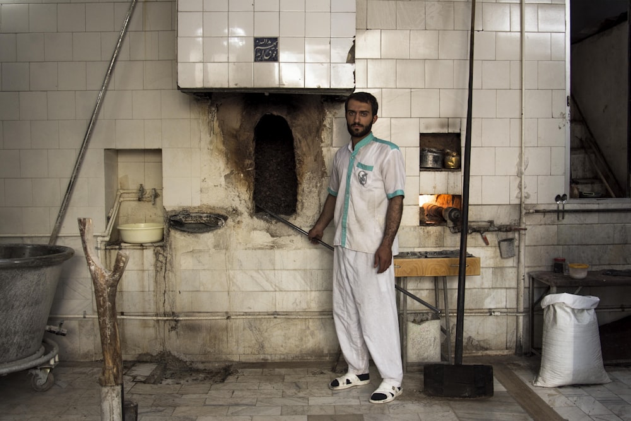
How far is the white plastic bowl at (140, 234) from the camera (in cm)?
382.4
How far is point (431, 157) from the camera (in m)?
3.87
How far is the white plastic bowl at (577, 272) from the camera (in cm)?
358.2
